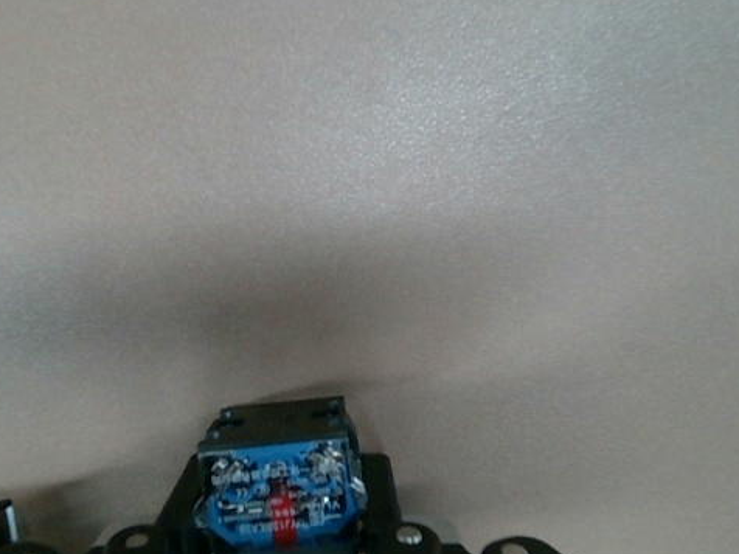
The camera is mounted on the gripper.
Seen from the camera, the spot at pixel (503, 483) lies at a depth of 6.3 in.
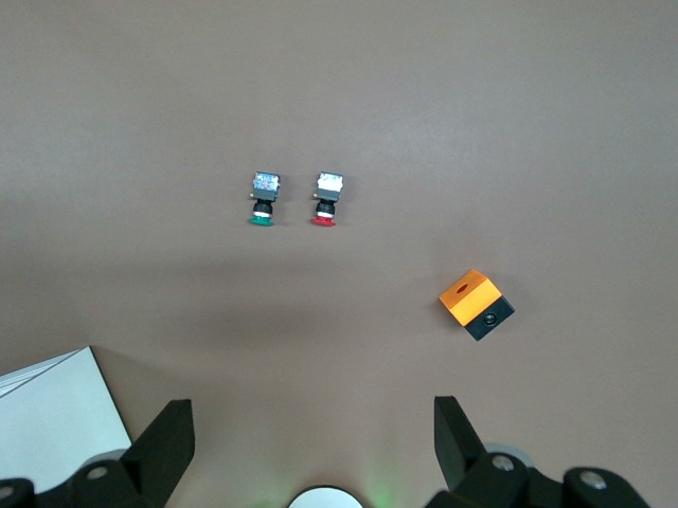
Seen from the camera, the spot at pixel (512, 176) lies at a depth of 24.8 in.
